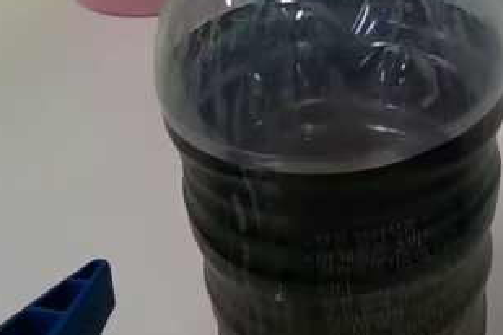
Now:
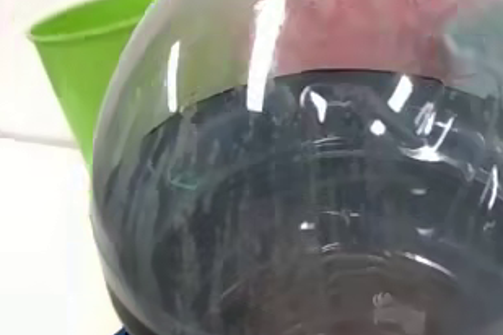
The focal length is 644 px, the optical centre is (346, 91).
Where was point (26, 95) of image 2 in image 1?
out of view
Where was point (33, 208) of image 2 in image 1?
out of view
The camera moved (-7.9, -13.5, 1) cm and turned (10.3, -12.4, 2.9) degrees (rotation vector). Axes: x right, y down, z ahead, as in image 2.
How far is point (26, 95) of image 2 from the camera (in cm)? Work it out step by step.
In image 1: out of view, so can't triangulate
Estimated depth ~ 88.0 cm
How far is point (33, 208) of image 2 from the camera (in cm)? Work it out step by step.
In image 1: out of view, so can't triangulate
Estimated depth ~ 74.3 cm
